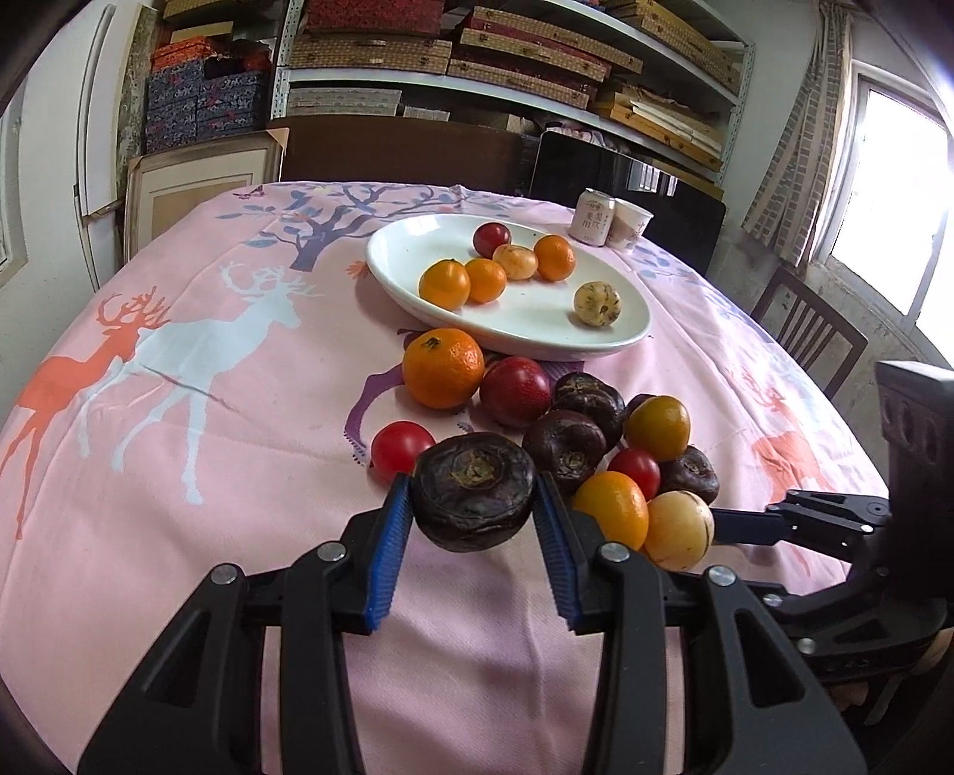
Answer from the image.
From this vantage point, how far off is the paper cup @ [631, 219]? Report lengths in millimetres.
About 523 mm.
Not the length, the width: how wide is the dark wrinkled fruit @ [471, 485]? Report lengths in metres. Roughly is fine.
Maybe 0.04 m.
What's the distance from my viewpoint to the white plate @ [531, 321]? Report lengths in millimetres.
289 mm or so.
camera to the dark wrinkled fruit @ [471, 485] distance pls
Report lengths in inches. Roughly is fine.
About 4 in from the camera.
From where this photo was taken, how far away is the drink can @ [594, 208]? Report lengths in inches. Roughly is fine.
20 in.
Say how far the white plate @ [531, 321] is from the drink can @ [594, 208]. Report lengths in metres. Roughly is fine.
Around 0.36 m, point to point.
